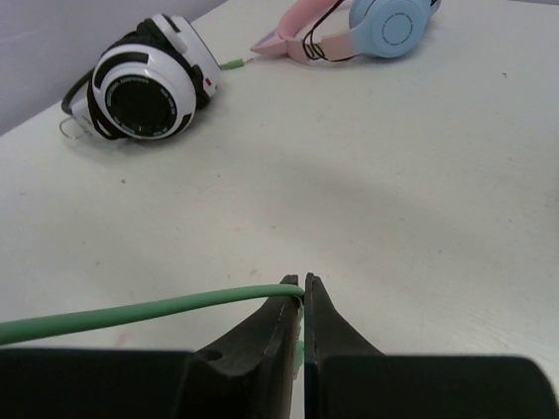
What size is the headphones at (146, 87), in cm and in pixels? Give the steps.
Actual size ≈ 14.8 cm
Edges: (102, 136), (197, 33)
Size in pixels = sqrt((197 - 102)^2 + (136 - 33)^2) = 140 px
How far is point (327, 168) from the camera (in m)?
0.36
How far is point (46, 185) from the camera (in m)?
0.42
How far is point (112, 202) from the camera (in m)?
0.38
